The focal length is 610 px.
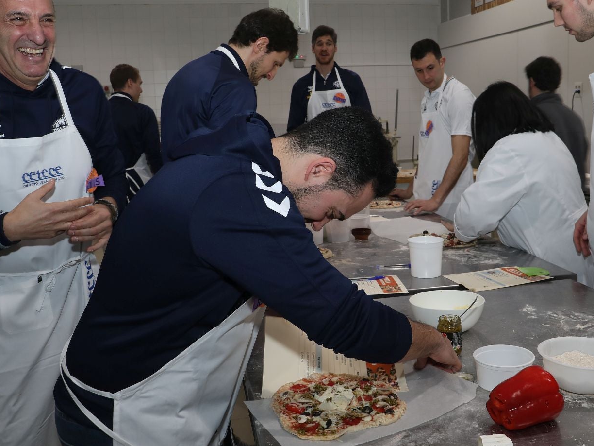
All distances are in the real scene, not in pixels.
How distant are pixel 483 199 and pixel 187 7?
558 cm

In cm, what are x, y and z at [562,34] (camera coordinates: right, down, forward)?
(209, -149, 459)

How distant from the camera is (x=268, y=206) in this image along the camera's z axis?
109 cm

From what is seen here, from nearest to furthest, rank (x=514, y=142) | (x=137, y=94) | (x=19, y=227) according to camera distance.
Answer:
1. (x=19, y=227)
2. (x=514, y=142)
3. (x=137, y=94)

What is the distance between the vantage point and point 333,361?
157 cm

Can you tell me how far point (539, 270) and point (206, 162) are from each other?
4.78ft

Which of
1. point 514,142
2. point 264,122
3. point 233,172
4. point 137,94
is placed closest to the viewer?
point 233,172

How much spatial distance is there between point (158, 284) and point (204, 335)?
0.50ft

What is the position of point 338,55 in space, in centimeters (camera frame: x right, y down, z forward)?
(51, -202, 732)

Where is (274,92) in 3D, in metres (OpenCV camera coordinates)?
(-0.26, -1.55, 7.27)

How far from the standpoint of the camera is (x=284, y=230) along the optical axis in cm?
109

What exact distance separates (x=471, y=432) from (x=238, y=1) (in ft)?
22.2

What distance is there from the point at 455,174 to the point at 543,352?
2414 mm

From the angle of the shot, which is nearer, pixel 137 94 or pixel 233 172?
pixel 233 172

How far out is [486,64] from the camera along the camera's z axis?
6.10m

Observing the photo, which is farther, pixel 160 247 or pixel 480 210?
pixel 480 210

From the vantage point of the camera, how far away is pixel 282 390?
1368mm

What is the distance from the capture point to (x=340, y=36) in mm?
7277

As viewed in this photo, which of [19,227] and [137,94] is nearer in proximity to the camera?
[19,227]

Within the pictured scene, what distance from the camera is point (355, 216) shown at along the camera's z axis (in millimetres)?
3013

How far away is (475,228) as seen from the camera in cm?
257

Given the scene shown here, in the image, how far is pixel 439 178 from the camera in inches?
158

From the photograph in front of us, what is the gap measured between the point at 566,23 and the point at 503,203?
0.75 m
